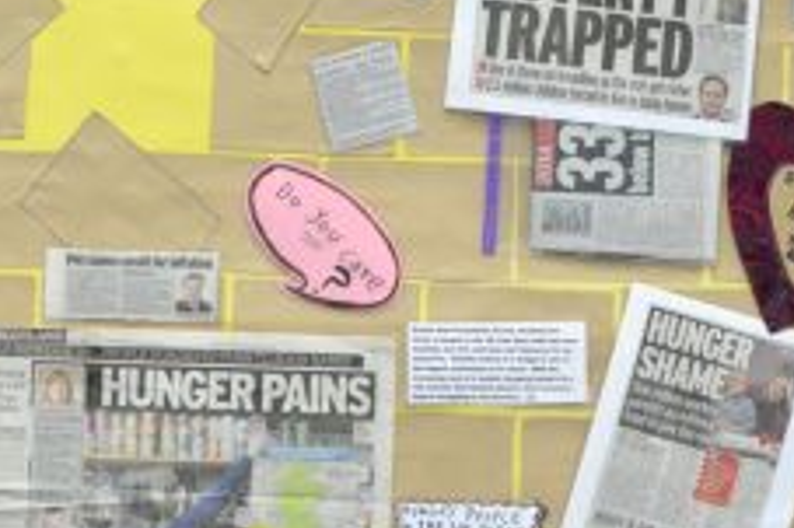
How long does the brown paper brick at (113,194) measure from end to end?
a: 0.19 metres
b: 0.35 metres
a
